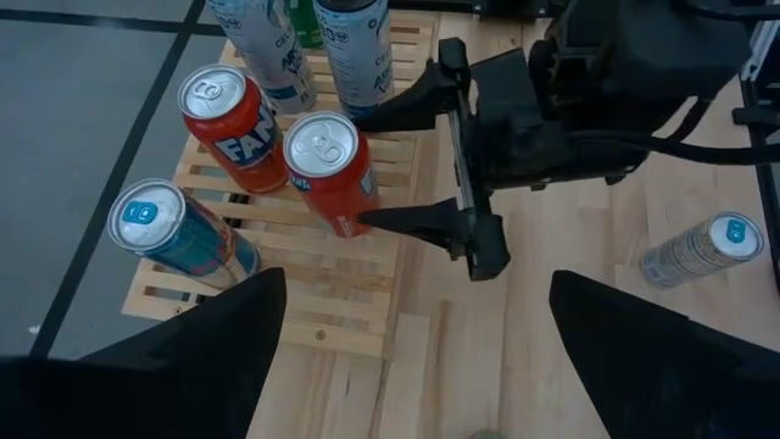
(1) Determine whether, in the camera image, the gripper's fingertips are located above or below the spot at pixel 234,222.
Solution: below
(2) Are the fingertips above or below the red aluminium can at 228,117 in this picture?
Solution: below
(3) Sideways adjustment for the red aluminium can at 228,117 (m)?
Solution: 0.136 to the left
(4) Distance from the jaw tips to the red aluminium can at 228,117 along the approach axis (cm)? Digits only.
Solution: 21.2
